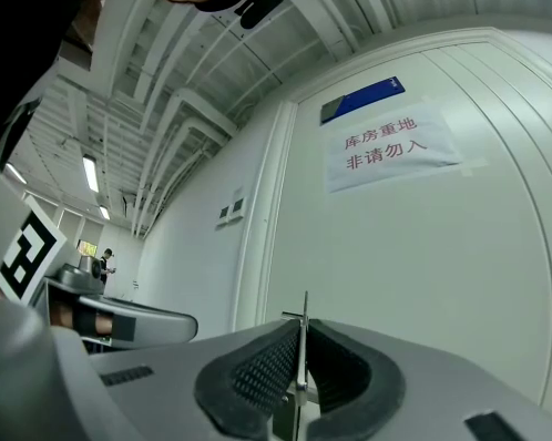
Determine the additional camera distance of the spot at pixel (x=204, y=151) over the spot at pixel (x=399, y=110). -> ~1.042 meters
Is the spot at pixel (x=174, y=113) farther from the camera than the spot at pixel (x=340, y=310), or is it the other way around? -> The spot at pixel (x=174, y=113)
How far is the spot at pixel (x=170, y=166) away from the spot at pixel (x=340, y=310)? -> ~2.321 meters
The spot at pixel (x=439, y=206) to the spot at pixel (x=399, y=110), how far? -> ~0.296 meters
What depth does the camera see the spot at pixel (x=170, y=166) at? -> ~1.911 meters
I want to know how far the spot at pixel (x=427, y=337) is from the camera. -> ~0.145 meters
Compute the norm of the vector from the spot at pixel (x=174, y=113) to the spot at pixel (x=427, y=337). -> ~1.619 meters
